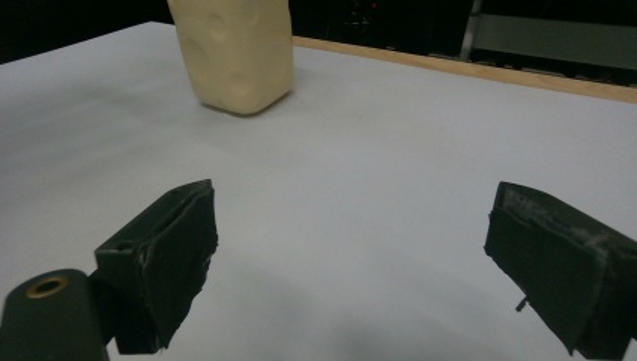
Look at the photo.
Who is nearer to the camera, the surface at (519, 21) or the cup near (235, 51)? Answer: The cup near (235, 51).
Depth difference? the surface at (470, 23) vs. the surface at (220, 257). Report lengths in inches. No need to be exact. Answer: 50 inches.
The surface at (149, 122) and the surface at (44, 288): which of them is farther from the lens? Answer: The surface at (149, 122).
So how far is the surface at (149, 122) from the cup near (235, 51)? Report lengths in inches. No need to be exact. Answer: 4 inches.
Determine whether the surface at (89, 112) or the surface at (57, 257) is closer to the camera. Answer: The surface at (57, 257).
